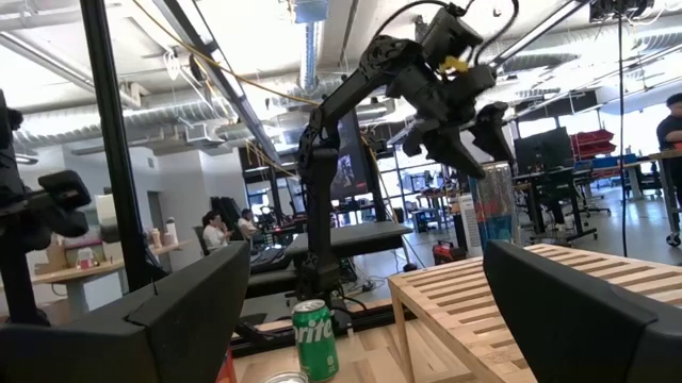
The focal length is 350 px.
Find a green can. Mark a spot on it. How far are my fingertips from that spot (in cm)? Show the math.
Where the fingertips would meet: pixel (372, 254), depth ≈ 10.9 cm
Green can: pixel (311, 318), depth ≈ 56.1 cm
Forward = object depth − fingertip depth = 56.1 − 10.9 = 45.2 cm
Right of the fingertips ≈ -5.4 cm
Down from the fingertips ≈ 18.2 cm
Distance = √(forward² + right² + down²) = √(45.2² + (-5.4)² + 18.2²) = 49.0 cm
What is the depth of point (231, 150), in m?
5.482
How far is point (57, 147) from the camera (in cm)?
425.6
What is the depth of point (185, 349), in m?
0.071
